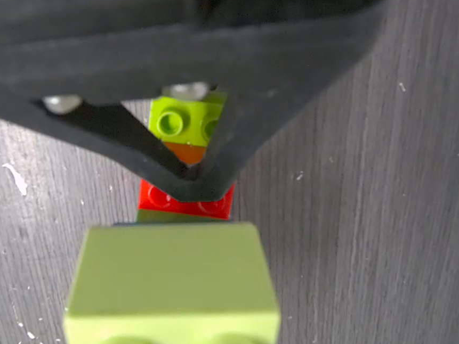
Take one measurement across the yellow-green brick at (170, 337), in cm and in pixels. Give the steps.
Actual span ≈ 3.2 cm
Edges: (66, 337), (276, 337)
Span in the image = 276 - 66 = 210 px
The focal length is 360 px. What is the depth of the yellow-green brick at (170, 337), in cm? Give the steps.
Depth = focal length × actual span / span in the image = 360 × 3.2 / 210 = 5.5 cm
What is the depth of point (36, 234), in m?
0.17
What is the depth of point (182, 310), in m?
0.05
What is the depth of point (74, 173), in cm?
16.1
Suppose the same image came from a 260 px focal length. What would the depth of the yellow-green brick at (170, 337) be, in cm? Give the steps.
Depth = focal length × actual span / span in the image = 260 × 3.2 / 210 = 4.0 cm
